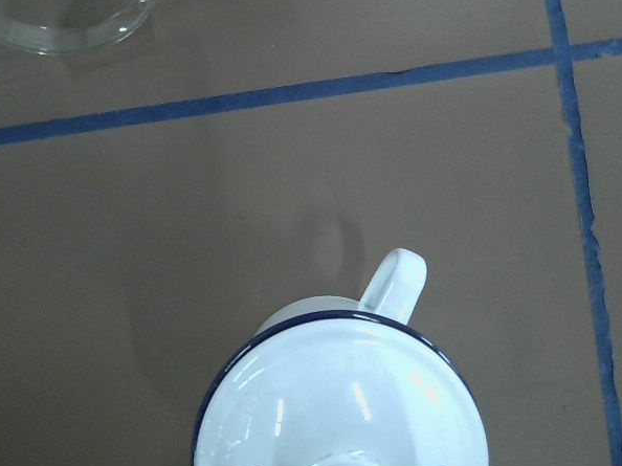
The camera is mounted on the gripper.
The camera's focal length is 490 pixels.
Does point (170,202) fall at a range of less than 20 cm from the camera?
No
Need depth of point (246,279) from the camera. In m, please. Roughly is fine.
Around 0.28 m
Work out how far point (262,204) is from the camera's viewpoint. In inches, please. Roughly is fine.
Around 11 in
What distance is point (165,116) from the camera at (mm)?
Around 281 mm
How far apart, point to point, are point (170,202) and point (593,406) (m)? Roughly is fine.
Around 0.27 m
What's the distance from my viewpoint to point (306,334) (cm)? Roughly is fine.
Around 17 cm
